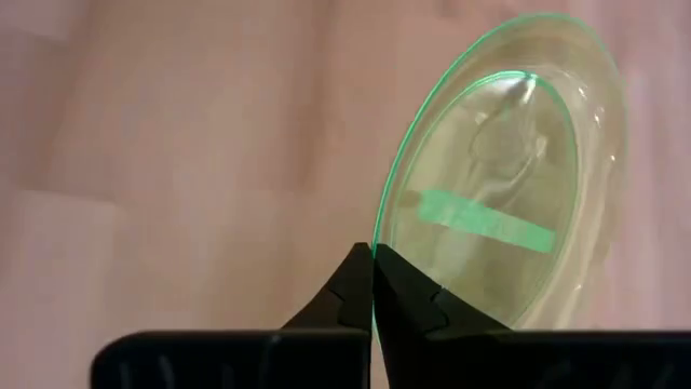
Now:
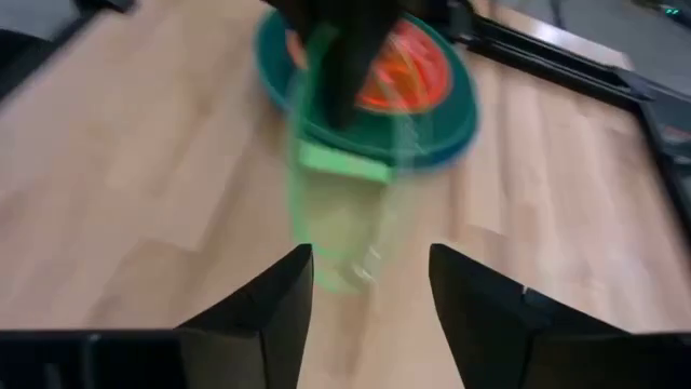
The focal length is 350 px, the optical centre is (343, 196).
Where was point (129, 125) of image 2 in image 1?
out of view
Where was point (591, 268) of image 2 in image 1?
[620, 47]
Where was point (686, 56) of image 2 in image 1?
out of view
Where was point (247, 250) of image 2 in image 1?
[122, 31]
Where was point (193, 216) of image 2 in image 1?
out of view
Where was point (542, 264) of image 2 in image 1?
[558, 42]
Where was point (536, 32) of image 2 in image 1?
out of view
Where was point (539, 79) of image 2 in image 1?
out of view
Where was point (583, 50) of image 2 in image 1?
out of view
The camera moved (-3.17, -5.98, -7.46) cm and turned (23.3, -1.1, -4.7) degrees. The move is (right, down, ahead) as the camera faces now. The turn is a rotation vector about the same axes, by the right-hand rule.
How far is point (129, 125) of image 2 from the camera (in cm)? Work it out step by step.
In image 1: out of view, so can't triangulate
Depth by eye ~ 31.0 cm
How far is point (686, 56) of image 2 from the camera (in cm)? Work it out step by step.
In image 1: out of view, so can't triangulate
Depth by eye ~ 286.6 cm
